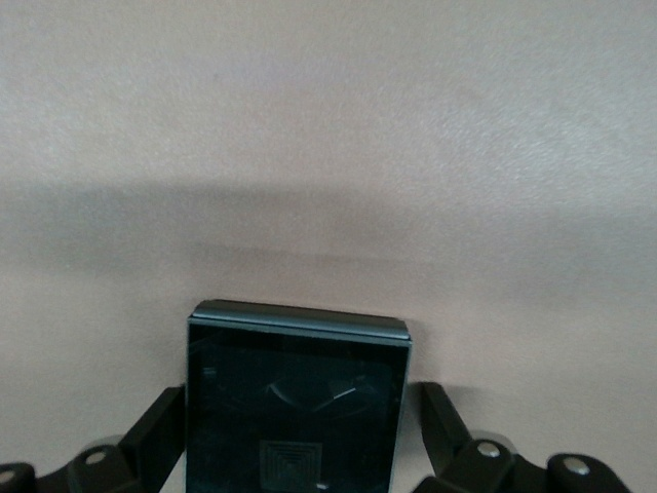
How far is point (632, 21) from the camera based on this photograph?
0.121 m

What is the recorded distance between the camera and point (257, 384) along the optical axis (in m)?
0.129

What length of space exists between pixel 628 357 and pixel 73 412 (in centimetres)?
20.4

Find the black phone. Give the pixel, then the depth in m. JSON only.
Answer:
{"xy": [295, 405], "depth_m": 0.130}

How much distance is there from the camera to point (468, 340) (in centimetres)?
13.9

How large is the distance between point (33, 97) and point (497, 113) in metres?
0.153

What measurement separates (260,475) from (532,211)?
0.128 metres

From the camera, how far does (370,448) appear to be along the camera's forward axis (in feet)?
0.435

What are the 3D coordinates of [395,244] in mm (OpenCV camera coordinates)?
(22, -1, 135)

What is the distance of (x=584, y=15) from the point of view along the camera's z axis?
0.398 feet

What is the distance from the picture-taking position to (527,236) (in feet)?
0.434

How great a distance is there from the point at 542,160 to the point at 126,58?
0.140 m

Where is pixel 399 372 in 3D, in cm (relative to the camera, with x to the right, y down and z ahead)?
(2.2, 4.0, 12.7)

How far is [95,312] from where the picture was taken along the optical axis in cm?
14.3

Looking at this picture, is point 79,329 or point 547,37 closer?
point 547,37

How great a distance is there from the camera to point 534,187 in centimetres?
13.0
